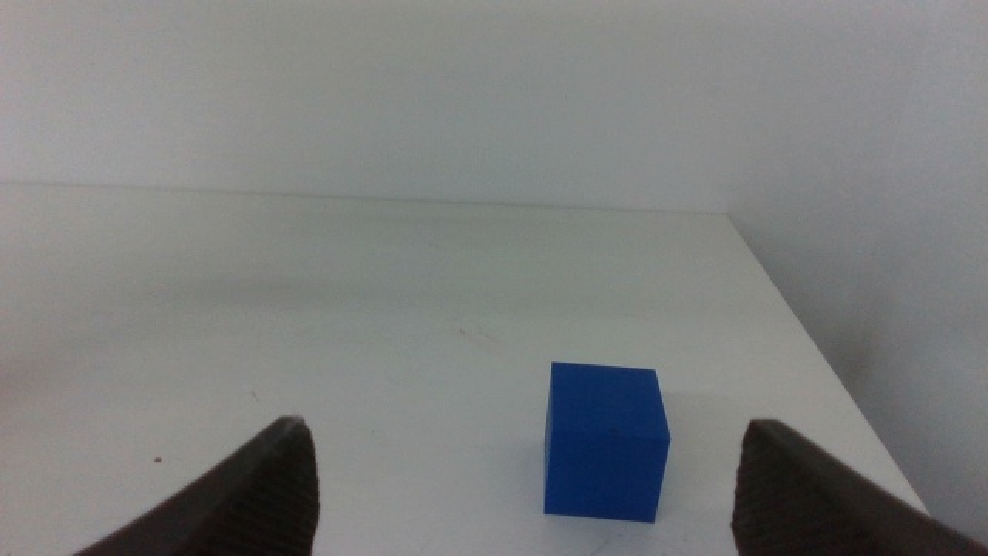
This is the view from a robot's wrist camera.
The gripper's remaining advance to be level with the blue cube is 6.1 in.
The left/right displacement of the blue cube relative to the tool tip is 1.6 in to the right.
